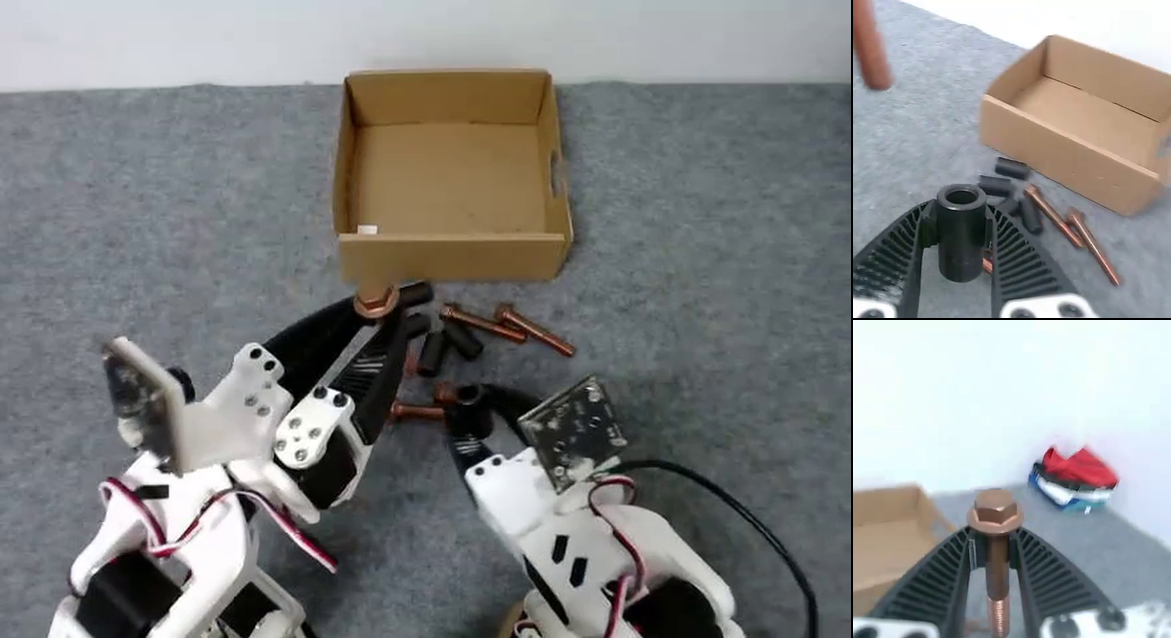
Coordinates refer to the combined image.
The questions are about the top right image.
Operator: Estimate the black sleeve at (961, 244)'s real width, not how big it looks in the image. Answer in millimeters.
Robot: 20 mm
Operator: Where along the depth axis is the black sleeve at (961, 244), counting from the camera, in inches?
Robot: 4.8 in
